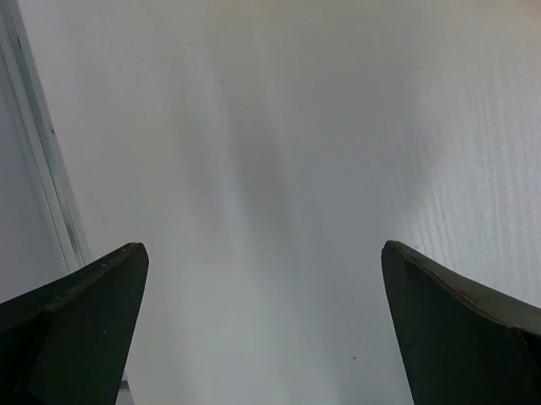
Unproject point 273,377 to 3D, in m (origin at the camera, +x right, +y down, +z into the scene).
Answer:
(0.002, 0.125, 0.294)

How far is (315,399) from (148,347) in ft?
0.430

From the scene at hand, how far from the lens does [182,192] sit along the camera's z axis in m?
0.282

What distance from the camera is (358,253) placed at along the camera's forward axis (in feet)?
0.857

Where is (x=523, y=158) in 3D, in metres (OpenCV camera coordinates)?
(0.139, -0.024, 0.228)

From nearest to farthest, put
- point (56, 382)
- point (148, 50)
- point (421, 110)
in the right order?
point (56, 382) < point (421, 110) < point (148, 50)

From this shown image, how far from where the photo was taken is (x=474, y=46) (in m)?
0.223

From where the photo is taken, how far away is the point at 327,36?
0.239 meters

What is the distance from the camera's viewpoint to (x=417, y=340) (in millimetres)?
115

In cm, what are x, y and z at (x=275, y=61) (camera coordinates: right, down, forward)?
(0.3, -8.6, 24.9)

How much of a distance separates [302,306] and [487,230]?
4.83 inches

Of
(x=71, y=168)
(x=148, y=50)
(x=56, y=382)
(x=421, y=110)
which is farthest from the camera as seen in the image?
(x=71, y=168)

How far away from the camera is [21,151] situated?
0.337 m

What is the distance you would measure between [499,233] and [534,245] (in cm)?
1.9

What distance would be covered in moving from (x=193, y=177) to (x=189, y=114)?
0.042 m

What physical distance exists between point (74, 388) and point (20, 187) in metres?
0.300

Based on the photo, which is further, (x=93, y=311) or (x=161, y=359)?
(x=161, y=359)

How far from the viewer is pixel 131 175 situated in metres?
0.290

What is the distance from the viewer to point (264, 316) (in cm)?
28.6

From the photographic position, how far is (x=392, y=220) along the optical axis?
0.252 meters

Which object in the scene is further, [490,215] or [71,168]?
[71,168]

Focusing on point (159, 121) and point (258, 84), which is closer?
point (258, 84)

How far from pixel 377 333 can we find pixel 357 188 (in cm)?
9.7
